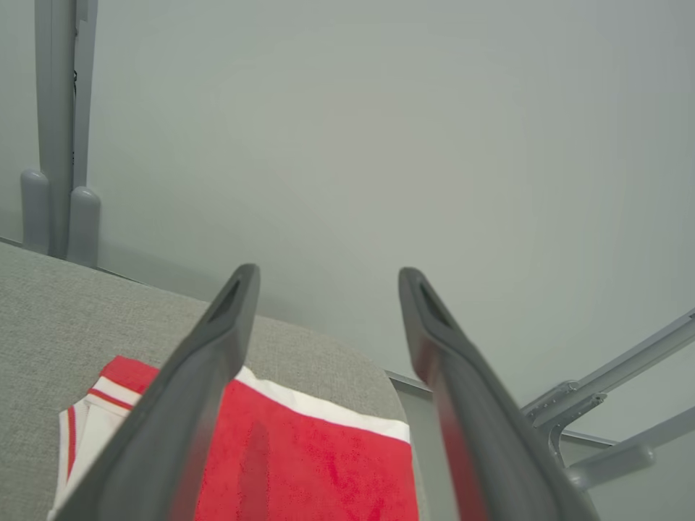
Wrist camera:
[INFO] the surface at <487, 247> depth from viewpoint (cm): 58.9
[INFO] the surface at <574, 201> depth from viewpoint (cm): 53.1
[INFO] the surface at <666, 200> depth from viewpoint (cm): 51.3
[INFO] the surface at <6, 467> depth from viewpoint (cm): 16.5
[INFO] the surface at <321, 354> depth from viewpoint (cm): 34.0
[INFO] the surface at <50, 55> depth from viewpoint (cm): 38.3
